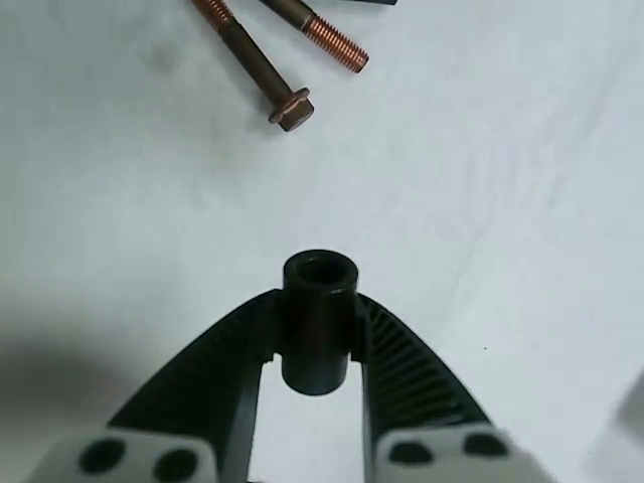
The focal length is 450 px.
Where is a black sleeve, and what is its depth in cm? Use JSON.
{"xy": [320, 313], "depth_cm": 12.0}
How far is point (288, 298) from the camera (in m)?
0.124
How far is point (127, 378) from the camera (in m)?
0.209
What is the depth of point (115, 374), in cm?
20.9
